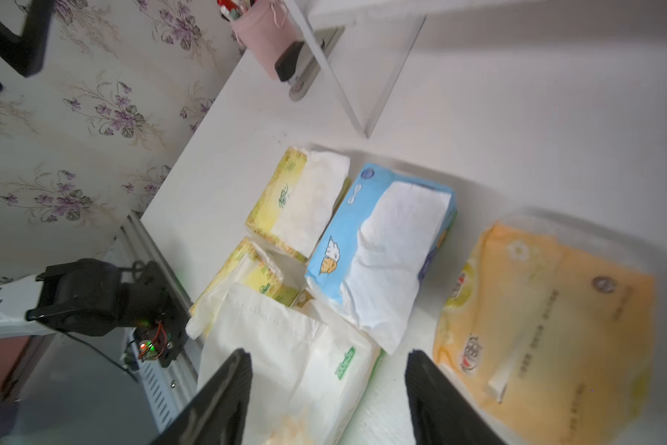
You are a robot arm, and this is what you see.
### Horizontally speaking, is the yellow tissue pack at (544, 340) between the blue pack at (329, 263) and the right edge of the image?
A) yes B) no
A

### Which direction, right or left, must x grow across the image so that the yellow tissue pack at (544, 340) gets a smaller x than the blue pack at (329, 263)?
A) right B) left
B

